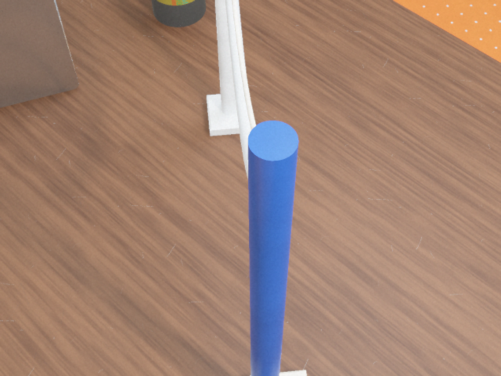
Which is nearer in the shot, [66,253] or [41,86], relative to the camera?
[66,253]

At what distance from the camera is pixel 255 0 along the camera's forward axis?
1046 millimetres

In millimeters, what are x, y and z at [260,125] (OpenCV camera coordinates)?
(5, -30, 351)

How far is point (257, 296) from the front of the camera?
465 millimetres

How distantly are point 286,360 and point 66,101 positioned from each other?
446mm

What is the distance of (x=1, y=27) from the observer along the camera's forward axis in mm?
810

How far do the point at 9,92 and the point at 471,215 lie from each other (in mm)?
584

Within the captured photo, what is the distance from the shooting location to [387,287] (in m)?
0.79

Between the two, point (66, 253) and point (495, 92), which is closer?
point (66, 253)

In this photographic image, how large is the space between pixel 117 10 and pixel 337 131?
0.37 m

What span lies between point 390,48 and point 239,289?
41.5cm

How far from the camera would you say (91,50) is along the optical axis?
99.1cm

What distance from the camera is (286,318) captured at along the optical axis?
2.520 ft

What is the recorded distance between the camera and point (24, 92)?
3.023 feet

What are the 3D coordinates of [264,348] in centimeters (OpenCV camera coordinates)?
(1.0, 11.8, 53.2)

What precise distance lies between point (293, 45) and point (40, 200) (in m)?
0.40

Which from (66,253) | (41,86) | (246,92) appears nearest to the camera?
(246,92)

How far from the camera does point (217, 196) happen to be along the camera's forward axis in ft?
2.81

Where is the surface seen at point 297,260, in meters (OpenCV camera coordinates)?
(0.053, 0.081, 0.807)

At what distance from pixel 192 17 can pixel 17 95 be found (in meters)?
0.26

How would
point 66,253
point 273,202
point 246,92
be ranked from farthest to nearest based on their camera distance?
point 66,253 → point 246,92 → point 273,202

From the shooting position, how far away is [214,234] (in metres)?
0.83

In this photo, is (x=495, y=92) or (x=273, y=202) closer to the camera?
(x=273, y=202)
